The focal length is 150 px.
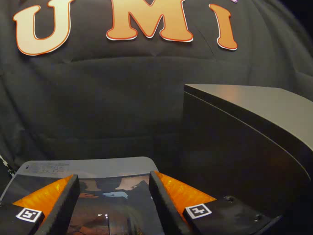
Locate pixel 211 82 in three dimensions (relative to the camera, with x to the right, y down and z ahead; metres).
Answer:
(0.267, -0.177, 0.647)

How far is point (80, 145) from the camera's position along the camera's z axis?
570mm

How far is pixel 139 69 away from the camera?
0.532 meters

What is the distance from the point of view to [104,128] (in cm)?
57.1

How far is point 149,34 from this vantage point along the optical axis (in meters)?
0.493

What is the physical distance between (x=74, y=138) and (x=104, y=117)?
0.175m

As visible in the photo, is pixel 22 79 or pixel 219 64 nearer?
pixel 22 79

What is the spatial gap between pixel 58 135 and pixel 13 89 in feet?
1.089

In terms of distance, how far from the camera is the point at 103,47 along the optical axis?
1.521 ft

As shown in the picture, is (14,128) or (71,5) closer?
(71,5)

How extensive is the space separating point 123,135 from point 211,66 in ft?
1.777

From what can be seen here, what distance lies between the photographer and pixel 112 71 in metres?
0.505

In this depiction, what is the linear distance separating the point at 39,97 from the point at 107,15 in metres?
0.478

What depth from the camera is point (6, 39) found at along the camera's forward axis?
0.979ft

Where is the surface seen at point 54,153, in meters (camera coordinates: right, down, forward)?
(-0.462, 0.204, 0.550)

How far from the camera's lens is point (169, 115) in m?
0.631

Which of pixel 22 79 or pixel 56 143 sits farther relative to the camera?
pixel 56 143

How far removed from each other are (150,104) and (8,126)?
2.299 feet

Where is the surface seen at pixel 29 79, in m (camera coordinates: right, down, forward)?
(-0.507, -0.184, 0.416)

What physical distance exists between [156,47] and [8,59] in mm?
666

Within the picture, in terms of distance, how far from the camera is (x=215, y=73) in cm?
64.1
